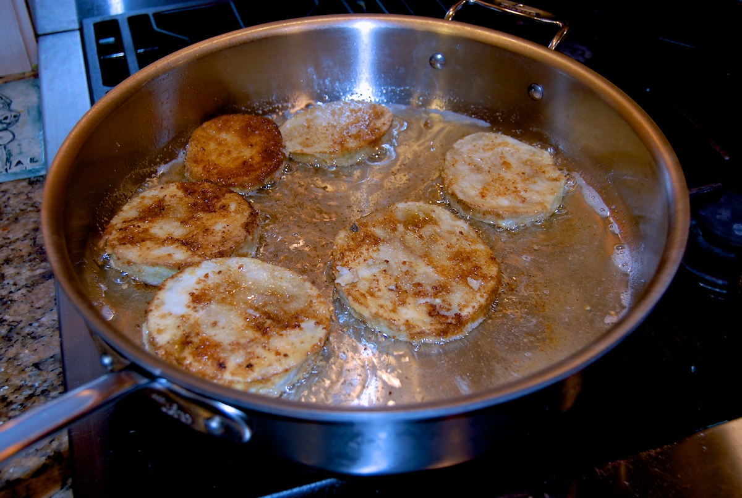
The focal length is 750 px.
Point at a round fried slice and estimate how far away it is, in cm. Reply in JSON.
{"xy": [238, 323], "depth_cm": 39.1}
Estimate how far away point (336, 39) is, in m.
0.540
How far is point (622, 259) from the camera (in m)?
0.463
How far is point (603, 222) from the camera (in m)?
0.485
